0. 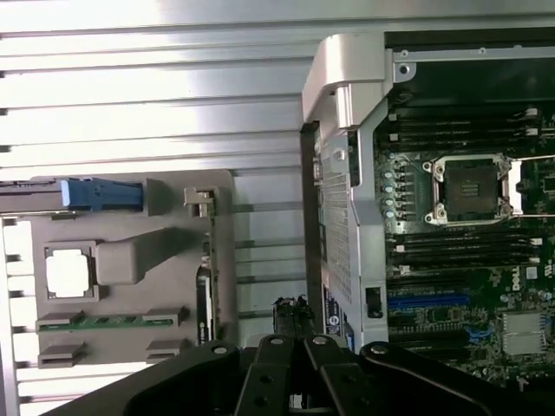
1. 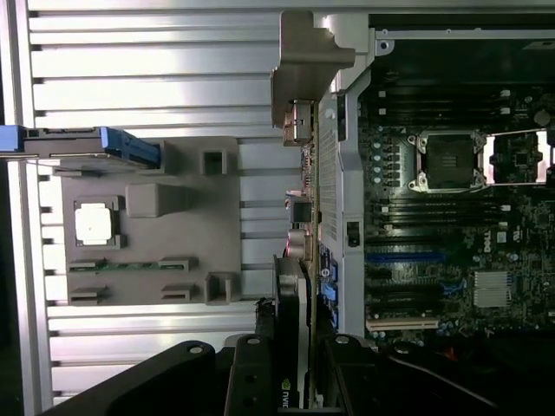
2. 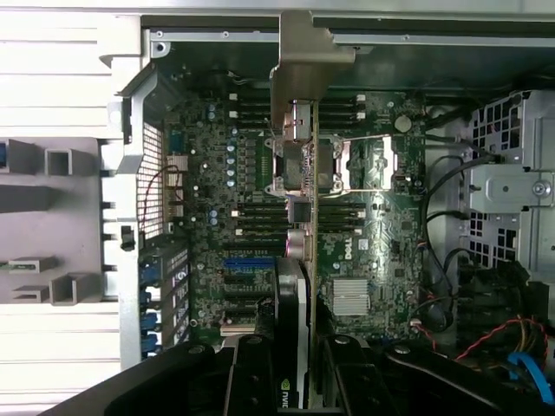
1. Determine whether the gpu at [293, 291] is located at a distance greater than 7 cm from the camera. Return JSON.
{"estimate": true}
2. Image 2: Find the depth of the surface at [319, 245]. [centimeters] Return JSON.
{"estimate_cm": 41.3}
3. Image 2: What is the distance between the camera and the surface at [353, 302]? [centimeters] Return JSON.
{"estimate_cm": 41.3}
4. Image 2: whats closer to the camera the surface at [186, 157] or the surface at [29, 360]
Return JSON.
{"estimate": "surface at [186, 157]"}
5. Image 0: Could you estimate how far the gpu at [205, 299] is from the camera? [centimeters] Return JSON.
{"estimate_cm": 29.7}
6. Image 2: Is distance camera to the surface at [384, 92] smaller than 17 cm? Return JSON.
{"estimate": false}
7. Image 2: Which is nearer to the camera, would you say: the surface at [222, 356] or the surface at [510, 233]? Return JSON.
{"estimate": "surface at [222, 356]"}
